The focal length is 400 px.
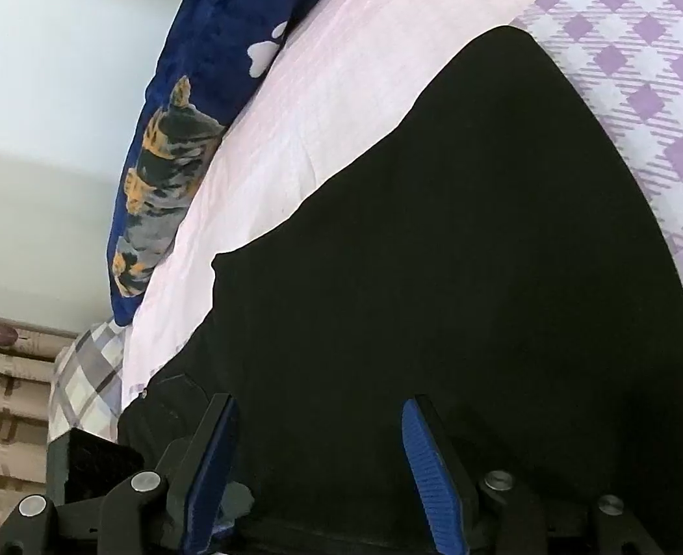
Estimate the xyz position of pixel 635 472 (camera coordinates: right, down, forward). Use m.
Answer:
(0.083, 0.052, 0.080)

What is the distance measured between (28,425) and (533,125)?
1.328 m

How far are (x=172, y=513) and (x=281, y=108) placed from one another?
35.7cm

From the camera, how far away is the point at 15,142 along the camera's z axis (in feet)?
1.643

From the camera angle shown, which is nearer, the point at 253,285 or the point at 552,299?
the point at 552,299

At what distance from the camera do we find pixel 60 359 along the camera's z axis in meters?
0.864

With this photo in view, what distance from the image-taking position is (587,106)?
11.6 centimetres

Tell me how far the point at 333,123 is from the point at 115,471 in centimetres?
29.9

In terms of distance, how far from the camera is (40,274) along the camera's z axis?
2.637ft

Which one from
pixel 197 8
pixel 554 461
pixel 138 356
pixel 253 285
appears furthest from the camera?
pixel 138 356

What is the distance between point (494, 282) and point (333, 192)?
0.398 ft

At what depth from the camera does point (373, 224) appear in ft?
0.643

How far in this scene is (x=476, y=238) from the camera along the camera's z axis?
143mm

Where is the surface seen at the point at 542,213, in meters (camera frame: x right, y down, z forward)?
(0.067, -0.022, 0.121)

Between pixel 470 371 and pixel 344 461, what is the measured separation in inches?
3.19

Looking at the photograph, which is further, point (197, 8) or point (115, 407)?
point (115, 407)

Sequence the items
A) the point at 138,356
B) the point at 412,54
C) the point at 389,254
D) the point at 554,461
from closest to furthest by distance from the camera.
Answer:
the point at 554,461, the point at 389,254, the point at 412,54, the point at 138,356

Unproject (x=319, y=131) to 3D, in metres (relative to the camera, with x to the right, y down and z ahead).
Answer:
(-0.016, -0.109, 0.288)

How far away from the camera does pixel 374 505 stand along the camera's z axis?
0.153 metres

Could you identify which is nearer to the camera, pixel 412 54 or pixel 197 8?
pixel 412 54

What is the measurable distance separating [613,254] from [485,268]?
48 millimetres

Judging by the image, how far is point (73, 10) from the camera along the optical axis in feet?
1.189

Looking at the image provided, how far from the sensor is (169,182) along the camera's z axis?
0.485m
